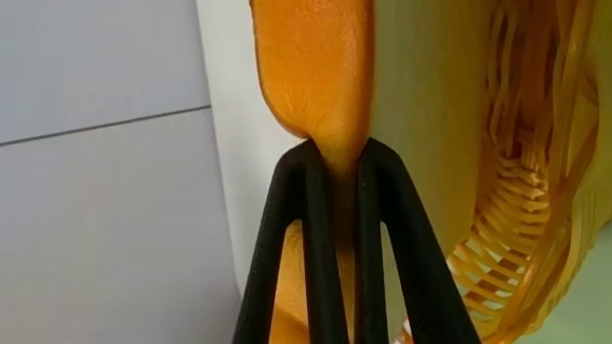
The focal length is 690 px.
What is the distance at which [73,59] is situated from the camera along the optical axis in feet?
1.920

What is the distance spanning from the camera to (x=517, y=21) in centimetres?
18.6

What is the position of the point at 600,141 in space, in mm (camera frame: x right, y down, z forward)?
(58, -6, 138)

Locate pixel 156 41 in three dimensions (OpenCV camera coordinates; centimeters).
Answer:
(-13.5, -11.6, 61.1)

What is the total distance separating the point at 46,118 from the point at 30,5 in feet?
0.312

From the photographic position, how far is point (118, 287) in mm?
639

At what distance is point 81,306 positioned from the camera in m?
0.628

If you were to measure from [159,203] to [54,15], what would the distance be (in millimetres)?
191

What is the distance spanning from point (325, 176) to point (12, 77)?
52.3 cm

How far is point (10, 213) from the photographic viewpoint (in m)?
0.586

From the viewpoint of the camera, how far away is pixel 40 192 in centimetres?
59.5

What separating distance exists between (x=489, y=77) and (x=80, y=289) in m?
0.524

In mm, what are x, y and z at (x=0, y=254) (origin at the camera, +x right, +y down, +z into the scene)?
(-270, 73, 589)

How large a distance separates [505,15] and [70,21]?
0.476m

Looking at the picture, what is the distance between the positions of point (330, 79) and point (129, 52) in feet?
1.718

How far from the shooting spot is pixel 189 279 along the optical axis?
666 mm

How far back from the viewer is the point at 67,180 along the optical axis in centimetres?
60.3

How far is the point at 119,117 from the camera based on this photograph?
61.0 cm
